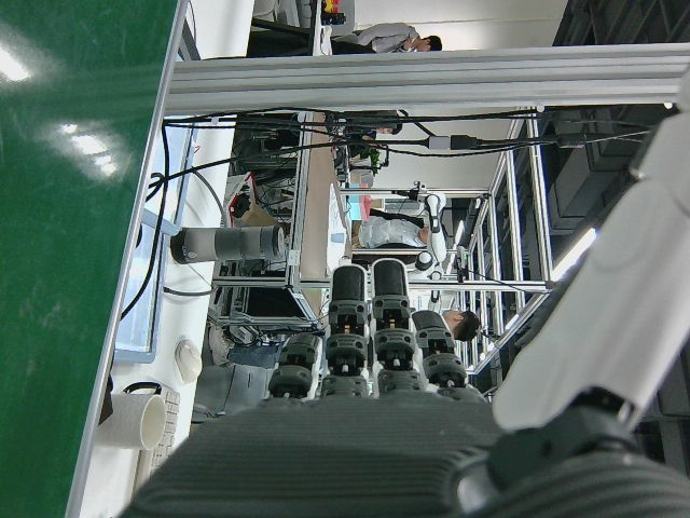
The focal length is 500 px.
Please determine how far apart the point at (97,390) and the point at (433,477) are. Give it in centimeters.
roughly 29.3 centimeters

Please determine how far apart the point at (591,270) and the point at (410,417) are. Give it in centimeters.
roughly 4.6 centimeters

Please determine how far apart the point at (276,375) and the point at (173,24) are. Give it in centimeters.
roughly 36.9 centimeters

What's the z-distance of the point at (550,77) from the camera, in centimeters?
roughly 54.7 centimeters

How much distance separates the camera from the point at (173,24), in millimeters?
roughly 434 millimeters

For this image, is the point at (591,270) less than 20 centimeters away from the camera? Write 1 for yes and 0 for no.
1

